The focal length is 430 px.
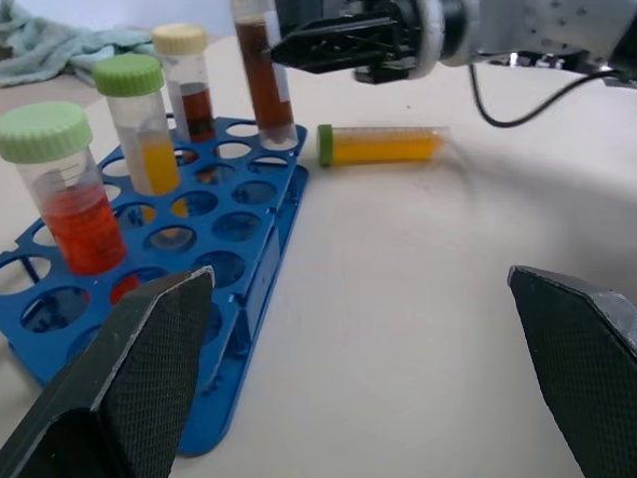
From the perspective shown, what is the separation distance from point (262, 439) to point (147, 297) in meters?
0.137

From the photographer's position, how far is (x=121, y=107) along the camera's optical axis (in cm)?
22.3

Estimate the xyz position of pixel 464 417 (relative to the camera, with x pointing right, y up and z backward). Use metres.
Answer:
(0.066, -0.081, -0.193)

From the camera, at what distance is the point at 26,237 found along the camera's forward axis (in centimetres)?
22.7

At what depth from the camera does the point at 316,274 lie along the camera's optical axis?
269mm

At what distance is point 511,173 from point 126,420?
1.222 ft

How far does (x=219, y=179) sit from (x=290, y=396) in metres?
0.148

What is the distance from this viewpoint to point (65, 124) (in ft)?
0.548

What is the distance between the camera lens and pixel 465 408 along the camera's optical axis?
0.643 feet

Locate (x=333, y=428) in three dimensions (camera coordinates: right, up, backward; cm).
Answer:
(0.7, -8.4, -19.0)

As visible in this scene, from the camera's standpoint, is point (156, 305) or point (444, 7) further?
point (444, 7)

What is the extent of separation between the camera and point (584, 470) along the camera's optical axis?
0.242 ft

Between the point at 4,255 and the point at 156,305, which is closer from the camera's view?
the point at 156,305

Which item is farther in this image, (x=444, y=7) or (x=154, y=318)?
(x=444, y=7)

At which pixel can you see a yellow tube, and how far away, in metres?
(382, 146), 0.374 metres

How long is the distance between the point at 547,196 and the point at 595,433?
308 mm

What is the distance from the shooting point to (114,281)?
0.671 ft

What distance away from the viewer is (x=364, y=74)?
297 millimetres
